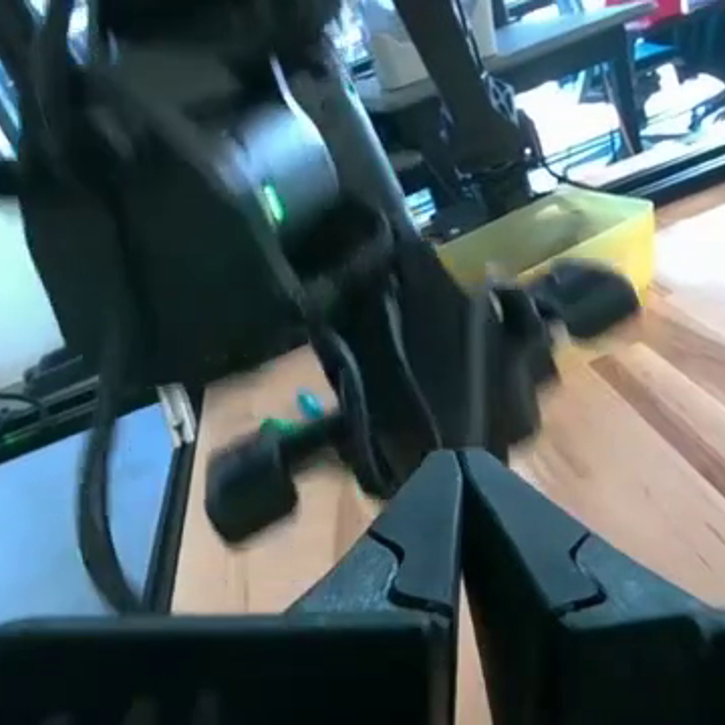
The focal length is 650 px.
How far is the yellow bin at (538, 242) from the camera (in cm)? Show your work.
True size ≈ 16.9 cm
Edges: (467, 234), (654, 245)
Size in pixels = √((654 − 467)² + (245 − 234)²) = 187 px
Depth = focal length × true size ÷ size in pixels = 650 × 16.9 ÷ 187 = 58.7 cm
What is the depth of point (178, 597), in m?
0.405
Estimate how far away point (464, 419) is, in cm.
19.8
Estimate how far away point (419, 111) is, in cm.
99.3
